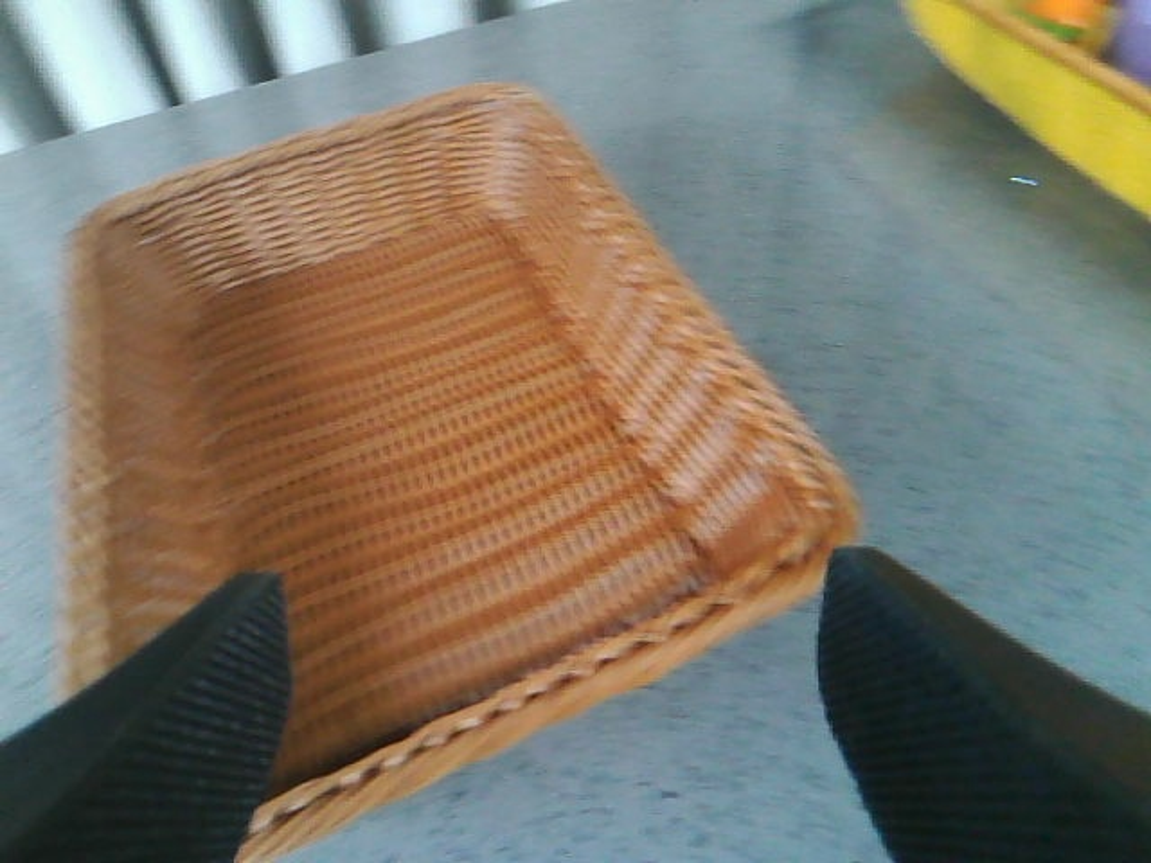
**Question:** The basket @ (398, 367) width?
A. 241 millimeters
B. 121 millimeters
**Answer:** A

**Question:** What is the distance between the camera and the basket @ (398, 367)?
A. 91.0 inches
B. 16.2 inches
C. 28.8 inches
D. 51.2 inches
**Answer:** B

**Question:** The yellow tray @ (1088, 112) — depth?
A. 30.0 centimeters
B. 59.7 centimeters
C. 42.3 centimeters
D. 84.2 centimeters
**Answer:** C

